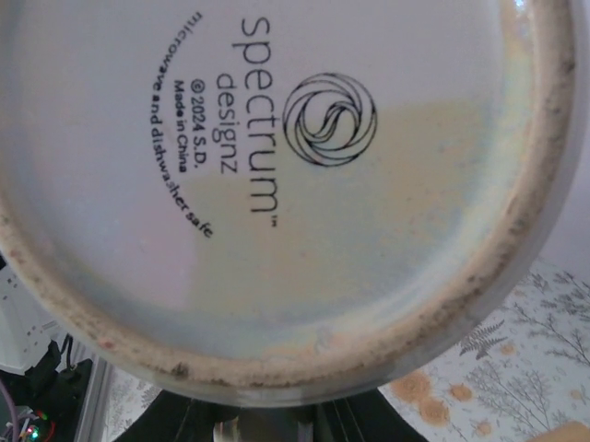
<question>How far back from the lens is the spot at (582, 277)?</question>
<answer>I'd estimate 21.1 inches.</answer>
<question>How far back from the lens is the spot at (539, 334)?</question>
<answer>I'd estimate 19.4 inches.</answer>
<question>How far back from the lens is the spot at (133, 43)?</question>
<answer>I'd estimate 2.6 inches.</answer>
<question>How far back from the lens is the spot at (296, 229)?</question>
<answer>I'd estimate 2.6 inches.</answer>
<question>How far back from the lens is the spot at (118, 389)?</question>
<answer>I'd estimate 25.6 inches.</answer>
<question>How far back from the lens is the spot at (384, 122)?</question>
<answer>I'd estimate 2.6 inches.</answer>
